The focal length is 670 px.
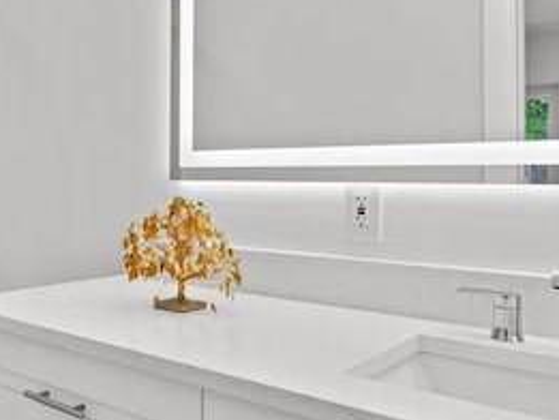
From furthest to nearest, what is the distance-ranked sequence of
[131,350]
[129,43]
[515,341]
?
1. [129,43]
2. [515,341]
3. [131,350]

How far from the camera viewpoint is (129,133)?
1774mm

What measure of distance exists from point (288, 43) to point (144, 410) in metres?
0.89

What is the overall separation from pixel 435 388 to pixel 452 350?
7 centimetres

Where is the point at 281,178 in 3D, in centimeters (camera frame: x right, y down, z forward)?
(0, -7, 154)

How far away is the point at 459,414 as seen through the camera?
82 cm

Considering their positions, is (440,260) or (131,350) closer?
(131,350)

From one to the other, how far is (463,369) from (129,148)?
3.30 feet

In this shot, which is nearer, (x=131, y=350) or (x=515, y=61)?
(x=131, y=350)

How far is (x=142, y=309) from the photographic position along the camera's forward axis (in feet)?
4.33

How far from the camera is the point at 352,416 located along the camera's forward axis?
0.82m

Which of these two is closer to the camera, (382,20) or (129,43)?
(382,20)

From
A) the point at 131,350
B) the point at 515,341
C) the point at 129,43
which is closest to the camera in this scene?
the point at 131,350

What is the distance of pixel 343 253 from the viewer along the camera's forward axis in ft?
4.84

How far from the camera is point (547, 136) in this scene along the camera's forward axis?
4.24 feet

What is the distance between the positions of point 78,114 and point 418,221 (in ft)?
3.34

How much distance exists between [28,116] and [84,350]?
120cm

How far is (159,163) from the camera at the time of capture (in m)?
1.73

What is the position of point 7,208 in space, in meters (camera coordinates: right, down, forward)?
(-0.90, 0.00, 2.09)

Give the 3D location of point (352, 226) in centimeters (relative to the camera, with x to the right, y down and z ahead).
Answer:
(14, 3, 146)

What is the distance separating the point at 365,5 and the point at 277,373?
0.85 metres

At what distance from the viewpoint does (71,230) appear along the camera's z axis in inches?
74.8

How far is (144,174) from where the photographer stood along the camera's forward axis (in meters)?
1.76
